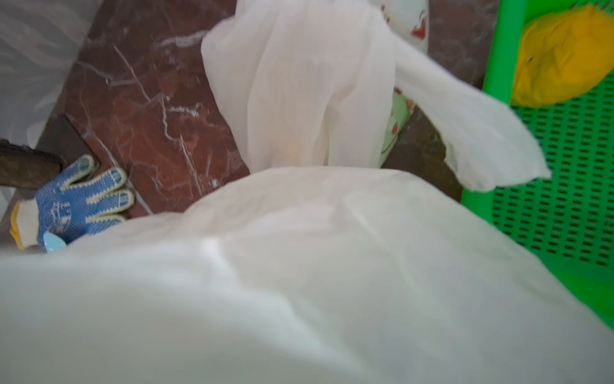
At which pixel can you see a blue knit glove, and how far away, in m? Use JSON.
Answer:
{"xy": [76, 203], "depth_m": 0.334}

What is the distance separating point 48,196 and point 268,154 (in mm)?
403

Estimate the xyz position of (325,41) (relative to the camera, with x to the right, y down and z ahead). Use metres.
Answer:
(0.017, -0.093, 0.141)

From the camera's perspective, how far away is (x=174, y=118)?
1.061 feet

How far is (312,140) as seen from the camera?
157 millimetres

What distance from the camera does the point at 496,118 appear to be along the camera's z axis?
11.8cm

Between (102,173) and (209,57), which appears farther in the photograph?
(102,173)

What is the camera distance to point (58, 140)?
1.219ft

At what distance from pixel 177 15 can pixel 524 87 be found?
472 mm

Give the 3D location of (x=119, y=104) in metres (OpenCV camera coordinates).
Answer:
(-0.296, -0.136, 0.353)

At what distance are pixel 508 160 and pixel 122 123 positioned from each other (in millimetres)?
469

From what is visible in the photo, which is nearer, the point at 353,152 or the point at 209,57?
the point at 353,152

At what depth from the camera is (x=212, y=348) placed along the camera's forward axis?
0.270ft

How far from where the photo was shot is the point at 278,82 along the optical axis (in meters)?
0.159

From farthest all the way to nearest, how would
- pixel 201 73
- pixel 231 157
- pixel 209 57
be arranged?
1. pixel 201 73
2. pixel 231 157
3. pixel 209 57

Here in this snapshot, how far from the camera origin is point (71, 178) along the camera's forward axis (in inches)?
13.39

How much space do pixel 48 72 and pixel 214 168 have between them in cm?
43.3

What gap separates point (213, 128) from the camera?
1.001 feet
